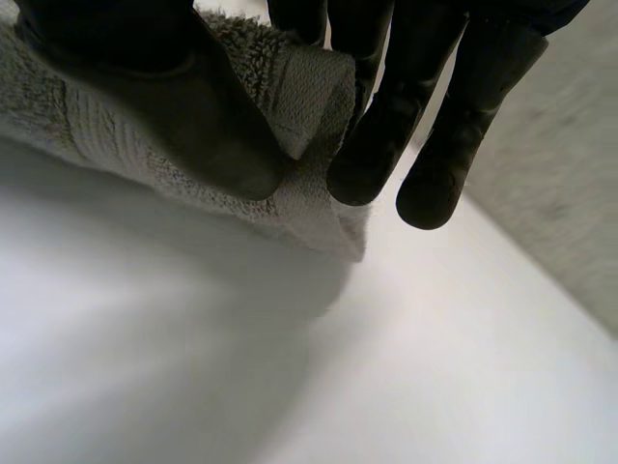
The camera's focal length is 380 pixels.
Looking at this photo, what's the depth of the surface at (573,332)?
44.2 cm
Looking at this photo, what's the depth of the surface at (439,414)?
23.1 cm
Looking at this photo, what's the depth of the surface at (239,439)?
15.9 cm
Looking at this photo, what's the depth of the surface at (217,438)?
15.4 cm
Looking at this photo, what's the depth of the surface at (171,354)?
17.0 cm
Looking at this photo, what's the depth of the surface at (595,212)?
50.3 cm
